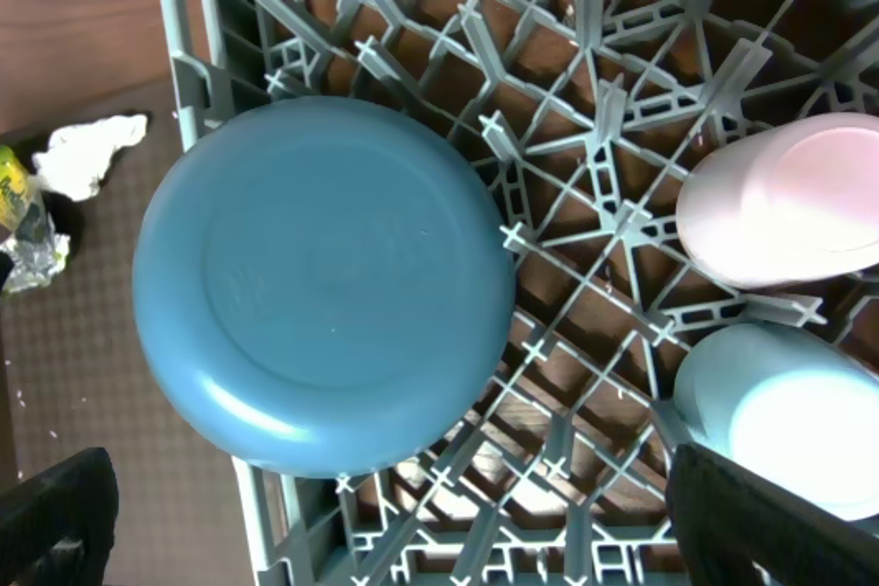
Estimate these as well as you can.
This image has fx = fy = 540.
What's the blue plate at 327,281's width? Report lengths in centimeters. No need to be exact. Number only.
18
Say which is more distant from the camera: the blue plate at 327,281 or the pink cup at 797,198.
blue plate
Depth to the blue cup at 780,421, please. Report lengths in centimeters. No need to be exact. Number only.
20
